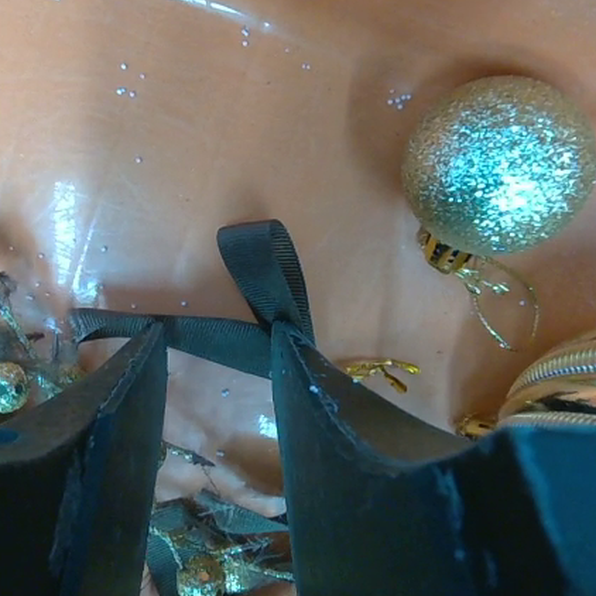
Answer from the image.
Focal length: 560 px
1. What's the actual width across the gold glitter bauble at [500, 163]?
3.5 centimetres
